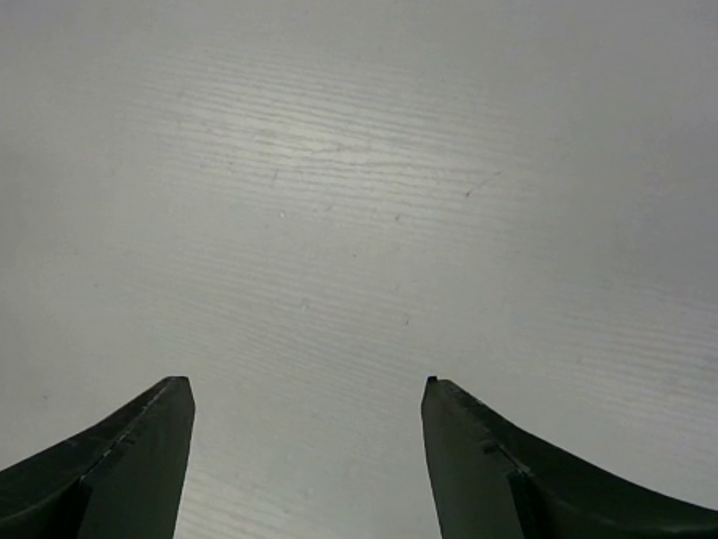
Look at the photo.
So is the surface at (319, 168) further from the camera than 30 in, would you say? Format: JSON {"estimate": false}
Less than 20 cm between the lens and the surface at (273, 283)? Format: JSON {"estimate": false}
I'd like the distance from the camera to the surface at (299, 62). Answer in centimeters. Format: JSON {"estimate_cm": 34.4}
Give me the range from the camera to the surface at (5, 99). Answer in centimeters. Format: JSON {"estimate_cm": 38.8}
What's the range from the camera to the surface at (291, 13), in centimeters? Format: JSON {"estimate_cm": 34.9}
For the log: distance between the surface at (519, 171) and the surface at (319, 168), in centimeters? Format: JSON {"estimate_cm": 9.9}
